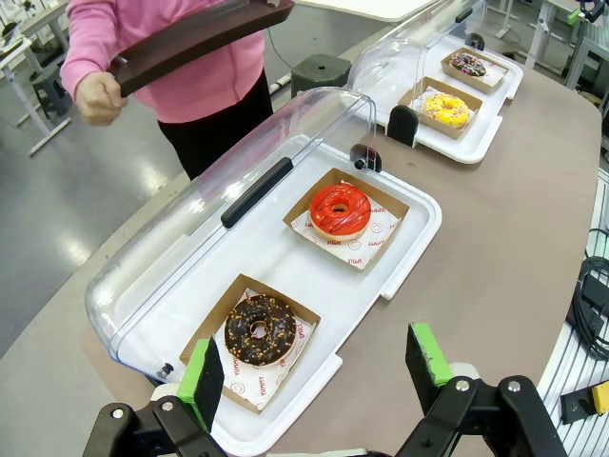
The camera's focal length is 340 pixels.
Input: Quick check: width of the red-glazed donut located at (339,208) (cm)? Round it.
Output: Approximately 9 cm.
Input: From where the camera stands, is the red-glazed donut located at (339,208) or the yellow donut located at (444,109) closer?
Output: The red-glazed donut is nearer.
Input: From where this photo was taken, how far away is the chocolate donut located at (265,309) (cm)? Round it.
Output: The depth is 42 cm.
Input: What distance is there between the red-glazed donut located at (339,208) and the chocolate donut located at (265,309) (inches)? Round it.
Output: Around 7 in.
